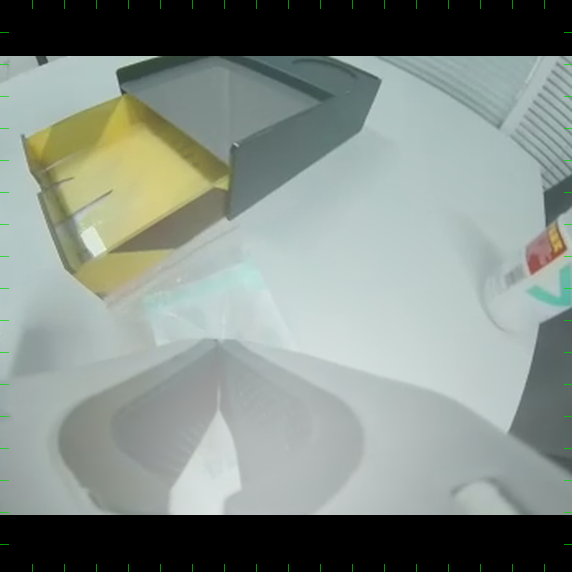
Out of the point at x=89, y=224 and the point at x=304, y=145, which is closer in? the point at x=89, y=224
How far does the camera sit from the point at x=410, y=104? 0.412 m
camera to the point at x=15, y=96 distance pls 0.202 m
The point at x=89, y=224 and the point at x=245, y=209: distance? 0.144 m
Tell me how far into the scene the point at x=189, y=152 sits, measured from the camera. 0.221 m
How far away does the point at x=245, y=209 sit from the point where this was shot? 0.216 m
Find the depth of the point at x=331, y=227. 0.232 m
